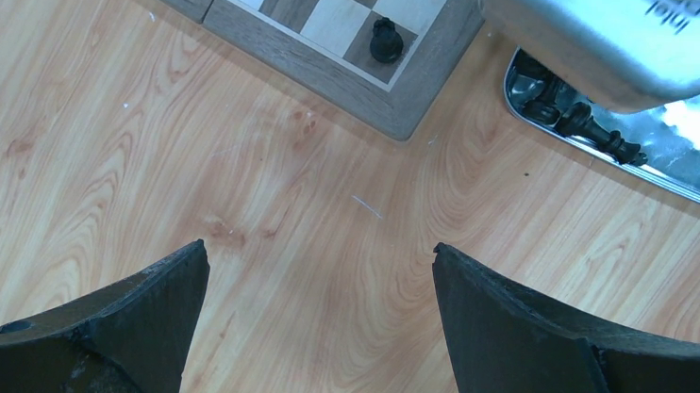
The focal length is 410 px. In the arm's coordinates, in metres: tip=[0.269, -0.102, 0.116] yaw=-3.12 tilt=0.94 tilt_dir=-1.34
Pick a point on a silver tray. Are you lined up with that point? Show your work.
Silver tray: pixel (674, 129)
Where the gripper would land if lowered vertically: (365, 236)
Offset right in the picture ≈ 0.163 m
Offset up in the picture ≈ 0.061 m
Picture right, in the arm's axes = (cos(yaw), sin(yaw)) = (cos(-3.12), sin(-3.12)) = (-1.000, -0.022)
Picture up, in the arm's axes = (-sin(yaw), cos(yaw)) = (0.022, -1.000)
Move = offset right · picture right + offset up · picture up = 0.163 · (-1.000, -0.022) + 0.061 · (0.022, -1.000) = (-0.162, -0.065) m
Target = tip + move = (0.269, -0.102) + (-0.162, -0.065) = (0.107, -0.167) m
Distance to move = √((-0.162)² + (-0.065)²) = 0.175 m
Lined up (within 0.02 m)? 0.175 ≥ 0.02, so no
